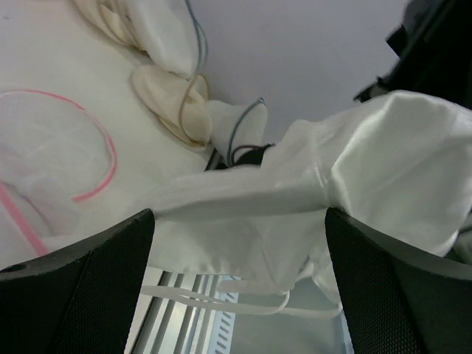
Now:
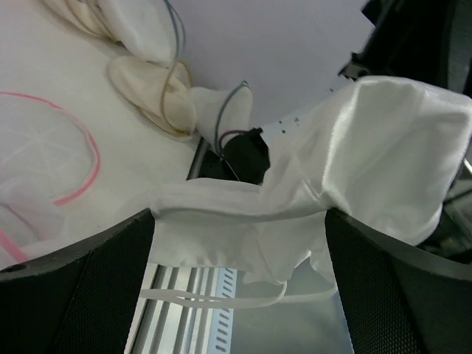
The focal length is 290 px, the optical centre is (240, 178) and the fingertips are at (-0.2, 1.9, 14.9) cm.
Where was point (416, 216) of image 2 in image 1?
[431, 235]
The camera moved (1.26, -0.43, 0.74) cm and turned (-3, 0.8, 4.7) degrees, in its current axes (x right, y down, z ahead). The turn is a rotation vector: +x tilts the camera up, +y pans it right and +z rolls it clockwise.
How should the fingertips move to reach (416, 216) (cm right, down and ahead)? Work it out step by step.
Match in image 1: (431, 235)
Lens distortion: too large to triangulate
Depth by eye: about 14.2 cm
Right of the camera = (x - centre x) * depth / focal length = (416 - 240) * 14.2 / 290 = 8.6 cm
Down from the camera = (y - centre y) * depth / focal length = (216 - 178) * 14.2 / 290 = 1.9 cm
From the fingertips = (right, down, depth) - fingertips = (8.6, 1.9, 14.2) - (-0.2, 1.9, 14.9) = (8.8, 0.0, -0.7) cm
Is that point where the fingertips would close? no
